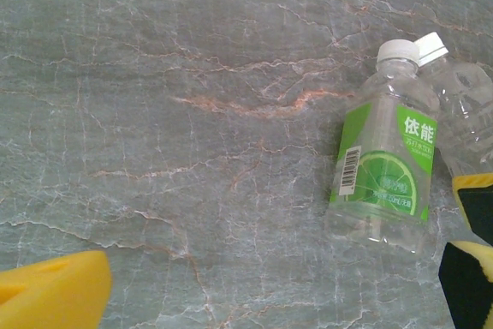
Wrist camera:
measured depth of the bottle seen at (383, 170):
0.21 m
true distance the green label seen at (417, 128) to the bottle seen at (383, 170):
0.04 m
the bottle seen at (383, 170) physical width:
0.06 m
